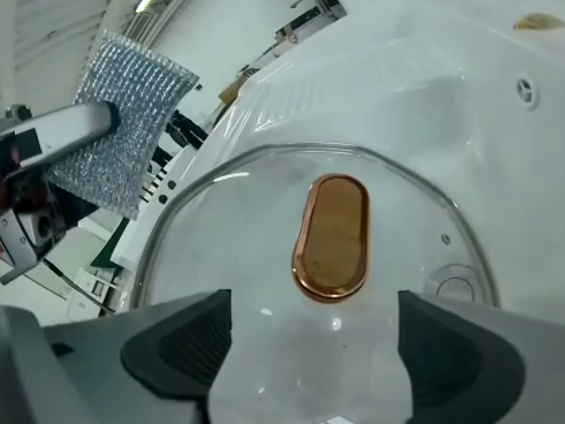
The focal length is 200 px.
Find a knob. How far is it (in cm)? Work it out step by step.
Location: (332, 236)
Edges: (297, 237), (368, 239)
Size in pixels = sqrt((368 - 297)^2 + (239 - 237)^2) = 71 px
True size ≈ 3.5 cm
Distance = focal length * true size / size in pixels = 200 * 3.5 / 71 = 9.9 cm
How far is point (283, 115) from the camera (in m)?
0.273
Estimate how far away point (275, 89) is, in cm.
34.8
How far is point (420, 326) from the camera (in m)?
0.062
